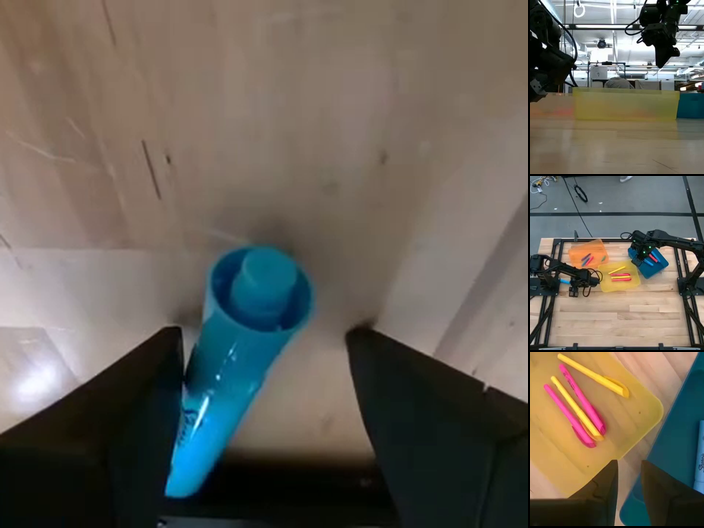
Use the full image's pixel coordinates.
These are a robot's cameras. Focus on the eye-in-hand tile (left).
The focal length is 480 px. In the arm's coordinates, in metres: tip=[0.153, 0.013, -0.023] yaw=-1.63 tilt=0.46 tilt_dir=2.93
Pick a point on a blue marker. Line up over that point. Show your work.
Blue marker: at (233, 366)
Going straight down, the gripper lands at: (273, 350)
Gap right in the picture: about -0.008 m
Gap up in the picture: about 0.017 m (measured parallel to the ground, though from here the point appears below the landing spot)
Picture right, in the arm's axes = (cos(yaw), sin(yaw)) = (cos(-1.63), sin(-1.63)) = (-0.059, -0.998)
Picture up, in the arm's axes = (-sin(yaw), cos(yaw)) = (0.998, -0.059)
Move = gap right * picture right + gap up * picture up = -0.008 * (-0.059, -0.998) + 0.017 * (0.998, -0.059) = (0.017, 0.007) m
Goal = tip + move = (0.153, 0.013) + (0.017, 0.007) = (0.170, 0.020) m
Length of the move = sqrt(0.017^2 + 0.007^2) = 0.018 m
Already lined up (within 0.02 m)? 0.018 < 0.02, so yes
